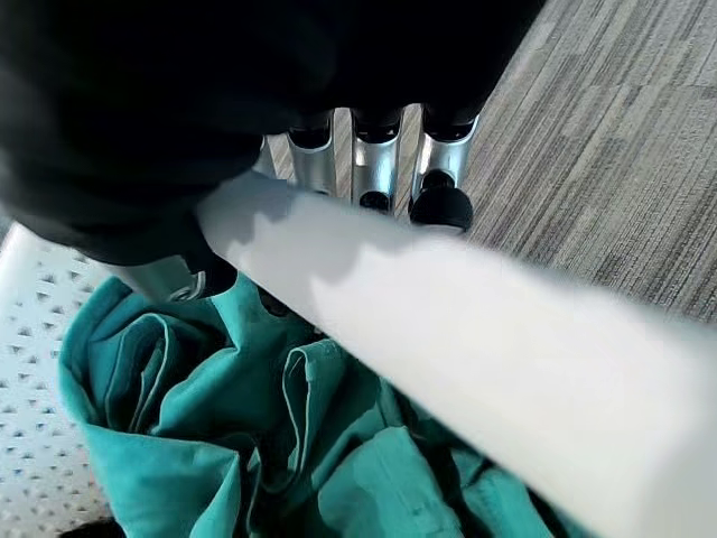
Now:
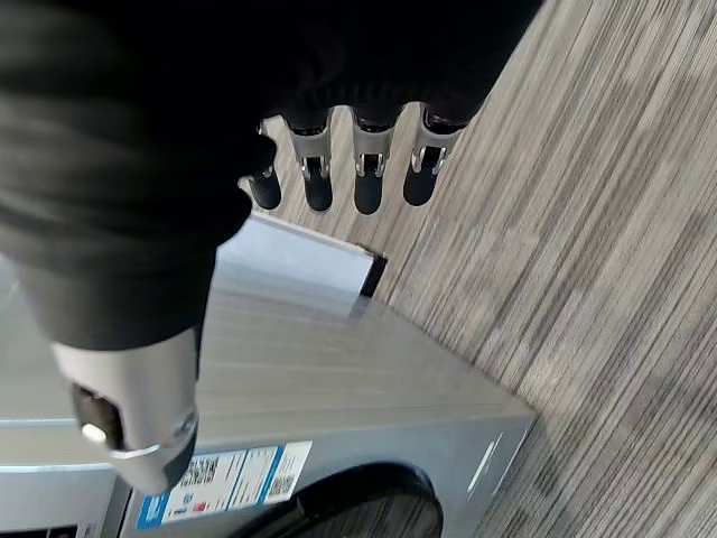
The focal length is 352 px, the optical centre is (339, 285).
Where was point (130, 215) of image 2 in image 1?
on the gripper
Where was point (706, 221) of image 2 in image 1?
[612, 260]
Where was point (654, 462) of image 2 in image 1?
hidden
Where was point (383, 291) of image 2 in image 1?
hidden
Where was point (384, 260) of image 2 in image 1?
hidden
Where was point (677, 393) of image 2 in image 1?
hidden
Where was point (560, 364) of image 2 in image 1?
hidden
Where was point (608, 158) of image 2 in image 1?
[536, 199]
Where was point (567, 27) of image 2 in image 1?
[515, 86]
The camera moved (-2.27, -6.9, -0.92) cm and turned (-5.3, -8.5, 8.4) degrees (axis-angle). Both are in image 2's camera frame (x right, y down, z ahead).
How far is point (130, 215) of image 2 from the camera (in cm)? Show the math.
Match in image 1: it moves with the camera, so can't triangulate
Depth ≈ 5.2 cm
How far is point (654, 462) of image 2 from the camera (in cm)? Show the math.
Match in image 1: hidden, so can't triangulate
Depth ≈ 51.1 cm
